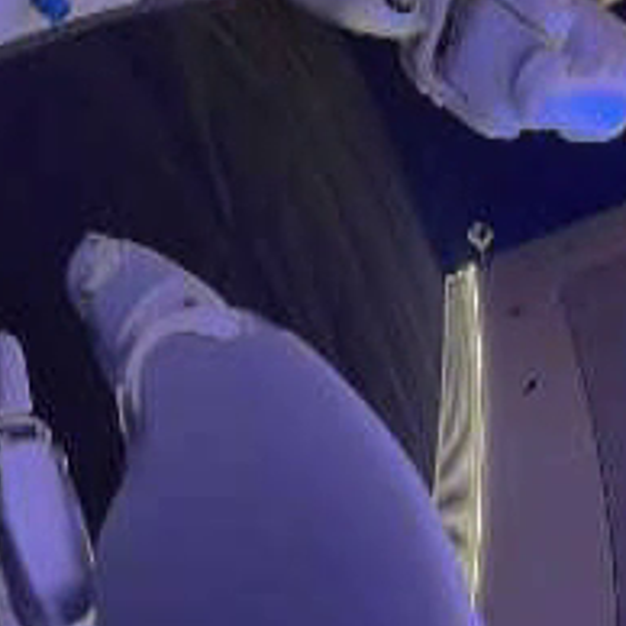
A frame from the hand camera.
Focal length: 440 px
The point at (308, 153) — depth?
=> Approximately 1503 mm.
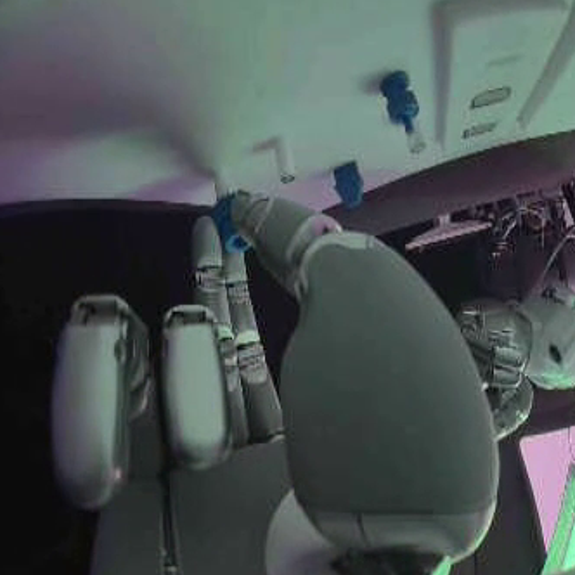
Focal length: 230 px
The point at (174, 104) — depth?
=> Approximately 70 mm.
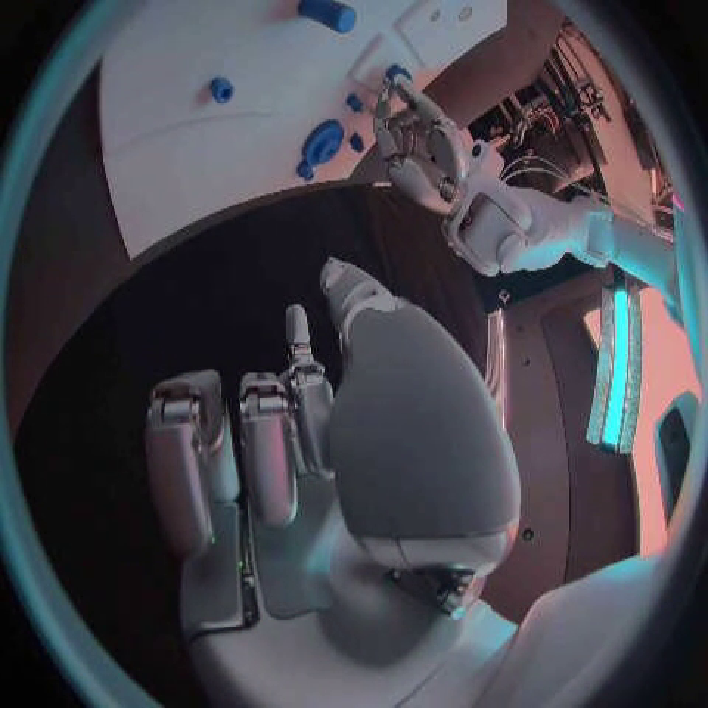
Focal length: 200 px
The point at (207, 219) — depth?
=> Approximately 180 mm.
